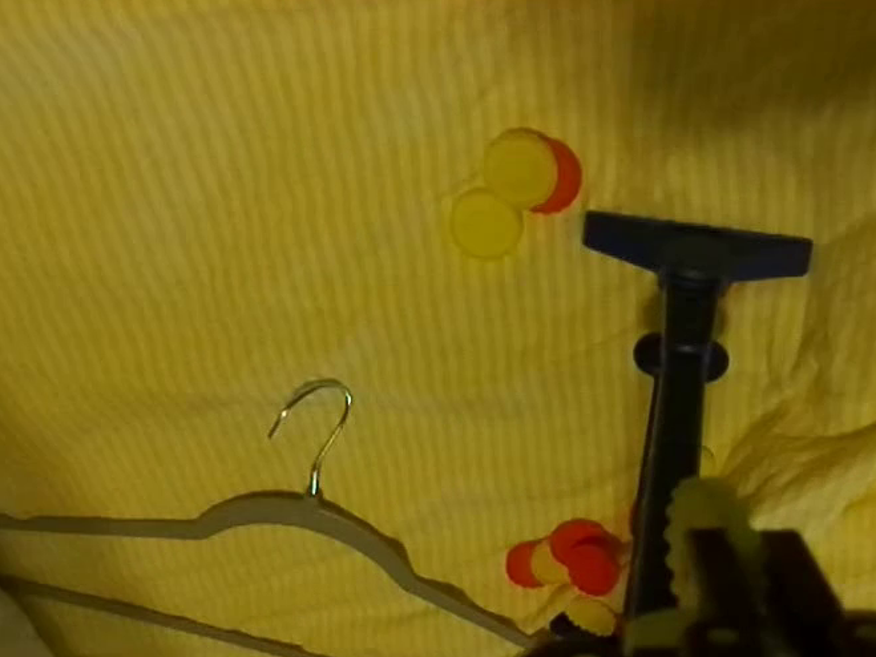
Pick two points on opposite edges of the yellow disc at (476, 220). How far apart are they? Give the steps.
Physical size ≈ 3.2 cm
Endpoints: (453, 203), (513, 248)
Size in the image = √((513 − 453)² + (248 − 203)²) = 75 px
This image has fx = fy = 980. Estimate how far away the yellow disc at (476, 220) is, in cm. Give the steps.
Distance from the camera = focal length × physical size ÷ size in the image = 980 × 3.2 ÷ 75 = 41.8 cm
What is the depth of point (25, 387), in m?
0.490
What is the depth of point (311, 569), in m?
0.572
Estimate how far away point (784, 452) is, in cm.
46.5
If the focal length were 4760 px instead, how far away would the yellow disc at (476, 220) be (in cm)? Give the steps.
Distance from the camera = focal length × physical size ÷ size in the image = 4760 × 3.2 ÷ 75 = 203.1 cm
